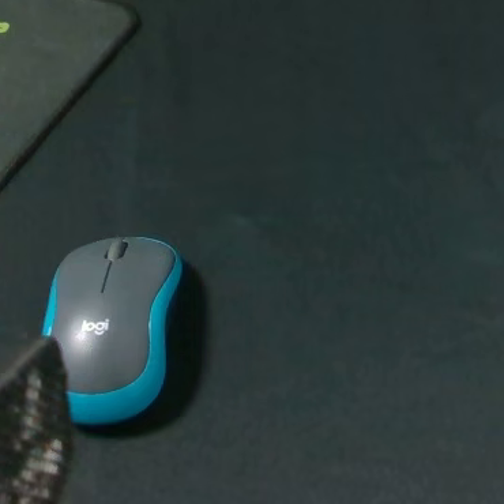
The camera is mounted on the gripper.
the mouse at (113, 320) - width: 0.055 meters
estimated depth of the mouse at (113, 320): 0.365 meters
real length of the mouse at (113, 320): 0.087 meters
